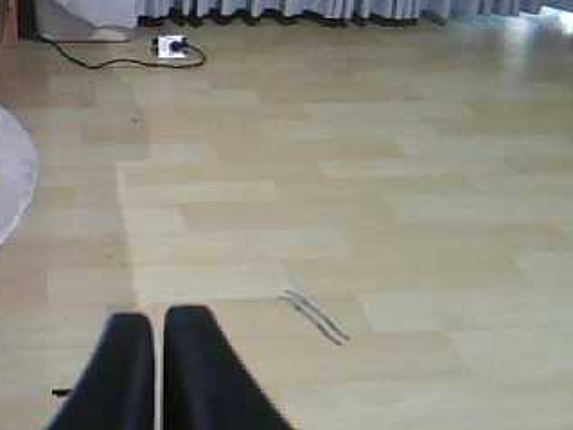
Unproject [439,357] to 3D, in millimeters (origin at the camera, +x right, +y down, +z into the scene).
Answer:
(243, 229, 1530)

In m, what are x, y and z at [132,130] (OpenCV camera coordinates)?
(-0.417, -0.229, 2.390)

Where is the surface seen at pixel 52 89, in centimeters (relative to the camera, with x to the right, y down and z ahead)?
(-69.6, -37.6, 259.2)

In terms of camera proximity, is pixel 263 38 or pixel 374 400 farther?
pixel 263 38

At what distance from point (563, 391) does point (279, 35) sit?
6.471 feet

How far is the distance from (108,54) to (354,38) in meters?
0.899

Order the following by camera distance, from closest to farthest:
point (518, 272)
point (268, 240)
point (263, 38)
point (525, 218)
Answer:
point (268, 240) → point (518, 272) → point (525, 218) → point (263, 38)

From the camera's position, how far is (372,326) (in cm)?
158.7

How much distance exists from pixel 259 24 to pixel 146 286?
6.125 feet

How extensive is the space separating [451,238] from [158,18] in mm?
1565

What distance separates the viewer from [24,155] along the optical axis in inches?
85.49

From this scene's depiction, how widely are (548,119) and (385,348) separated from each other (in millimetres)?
1419

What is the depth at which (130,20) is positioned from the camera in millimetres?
2943

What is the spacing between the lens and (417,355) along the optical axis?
1.528 metres

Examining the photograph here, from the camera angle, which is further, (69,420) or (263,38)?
(263,38)

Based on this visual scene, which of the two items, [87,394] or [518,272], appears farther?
[518,272]

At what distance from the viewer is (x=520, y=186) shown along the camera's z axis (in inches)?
91.79

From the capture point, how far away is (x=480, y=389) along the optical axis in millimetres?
1473

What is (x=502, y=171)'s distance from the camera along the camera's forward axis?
2383 millimetres

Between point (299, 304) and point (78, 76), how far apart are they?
1.395 meters

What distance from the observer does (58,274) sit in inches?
63.49

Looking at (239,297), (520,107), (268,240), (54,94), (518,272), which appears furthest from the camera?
(520,107)

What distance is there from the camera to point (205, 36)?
310.6 centimetres
